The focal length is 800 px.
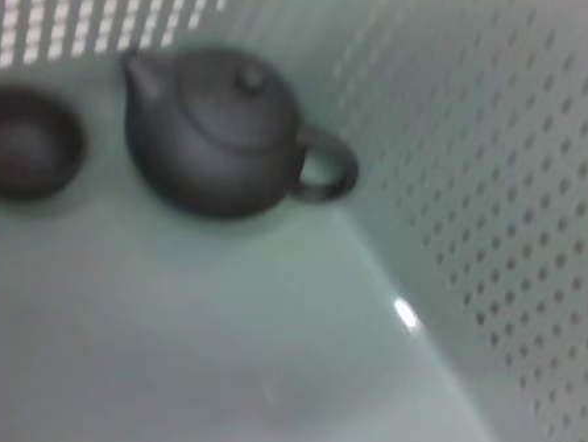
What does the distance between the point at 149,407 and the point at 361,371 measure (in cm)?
9.5

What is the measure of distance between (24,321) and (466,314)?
182mm

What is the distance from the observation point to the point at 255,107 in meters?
0.322

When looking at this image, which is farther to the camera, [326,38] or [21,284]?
[326,38]

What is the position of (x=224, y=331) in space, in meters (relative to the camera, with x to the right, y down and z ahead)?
(-0.029, 0.046, 0.329)

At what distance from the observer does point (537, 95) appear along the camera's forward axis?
28.9 centimetres

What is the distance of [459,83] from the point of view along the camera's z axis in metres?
0.313

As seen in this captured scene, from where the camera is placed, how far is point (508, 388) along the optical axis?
1.121 feet

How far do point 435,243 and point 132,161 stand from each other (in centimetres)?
13.7

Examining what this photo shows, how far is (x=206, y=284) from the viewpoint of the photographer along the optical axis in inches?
13.25

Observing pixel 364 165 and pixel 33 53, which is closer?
pixel 33 53

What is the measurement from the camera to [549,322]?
12.42 inches

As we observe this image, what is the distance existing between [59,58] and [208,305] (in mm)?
119

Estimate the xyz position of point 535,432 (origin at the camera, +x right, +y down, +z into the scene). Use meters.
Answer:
(0.100, 0.088, 0.338)

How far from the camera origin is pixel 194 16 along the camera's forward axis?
34.7 centimetres

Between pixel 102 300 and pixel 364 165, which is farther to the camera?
pixel 364 165

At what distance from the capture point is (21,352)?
0.292 m

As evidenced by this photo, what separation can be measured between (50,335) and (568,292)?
0.640 ft

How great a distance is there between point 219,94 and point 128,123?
4.7cm

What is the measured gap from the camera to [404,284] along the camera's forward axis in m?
0.370

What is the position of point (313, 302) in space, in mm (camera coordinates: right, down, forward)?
(8, 36, 353)
